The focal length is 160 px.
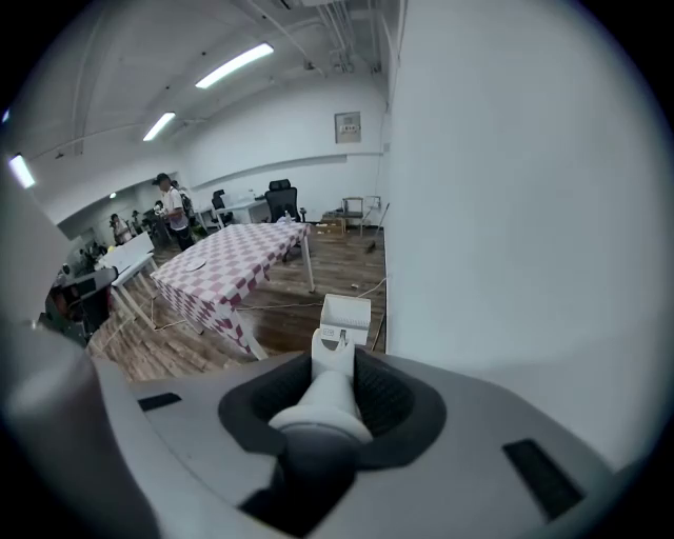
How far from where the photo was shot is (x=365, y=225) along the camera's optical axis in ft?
10.526

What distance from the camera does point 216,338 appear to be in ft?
4.097

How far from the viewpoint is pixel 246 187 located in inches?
126.55

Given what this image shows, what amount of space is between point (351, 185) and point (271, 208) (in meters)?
1.543

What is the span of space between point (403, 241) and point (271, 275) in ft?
5.543

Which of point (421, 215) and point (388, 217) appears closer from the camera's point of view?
point (421, 215)

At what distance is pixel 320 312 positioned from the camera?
1.497 metres

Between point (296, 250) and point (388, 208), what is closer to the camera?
point (388, 208)

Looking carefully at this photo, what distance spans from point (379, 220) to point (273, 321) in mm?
2690

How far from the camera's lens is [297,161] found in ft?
8.916

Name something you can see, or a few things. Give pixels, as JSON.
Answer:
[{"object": "white dustpan", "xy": [347, 317]}]

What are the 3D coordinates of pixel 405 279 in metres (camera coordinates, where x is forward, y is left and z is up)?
(0.838, -0.388, -0.032)

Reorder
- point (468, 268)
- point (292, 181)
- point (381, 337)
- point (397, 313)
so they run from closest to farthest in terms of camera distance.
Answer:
point (468, 268) → point (397, 313) → point (381, 337) → point (292, 181)

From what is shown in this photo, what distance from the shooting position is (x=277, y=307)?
156.6 centimetres

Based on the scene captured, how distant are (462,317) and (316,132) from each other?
340.8 centimetres

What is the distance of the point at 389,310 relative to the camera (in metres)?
1.250

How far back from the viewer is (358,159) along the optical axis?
2.498 meters

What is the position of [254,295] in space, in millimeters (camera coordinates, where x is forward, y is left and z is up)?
(1728, 941, -251)
